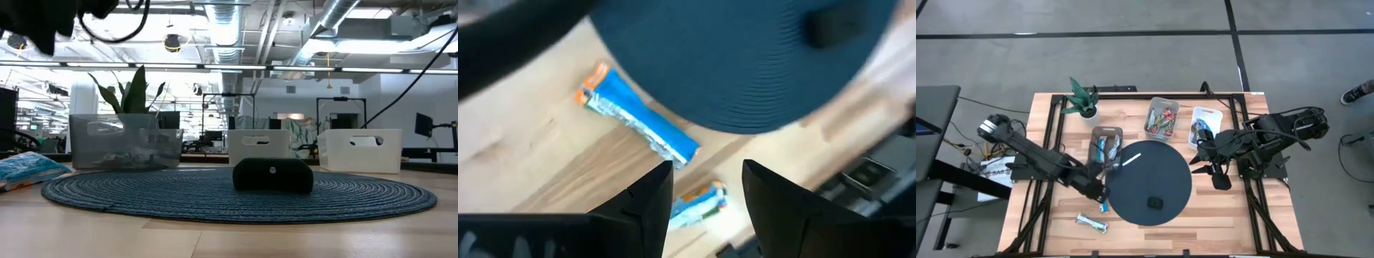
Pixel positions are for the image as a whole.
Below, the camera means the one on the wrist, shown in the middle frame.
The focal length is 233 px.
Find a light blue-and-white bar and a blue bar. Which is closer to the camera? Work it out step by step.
Light blue-and-white bar: at (698, 204), depth: about 25.5 cm
Blue bar: at (637, 122), depth: about 20.4 cm
Compare the depths: 20.4 < 25.5
Answer: blue bar
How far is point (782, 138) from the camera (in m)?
0.292
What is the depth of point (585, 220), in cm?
3.5
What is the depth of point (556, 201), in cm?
23.0
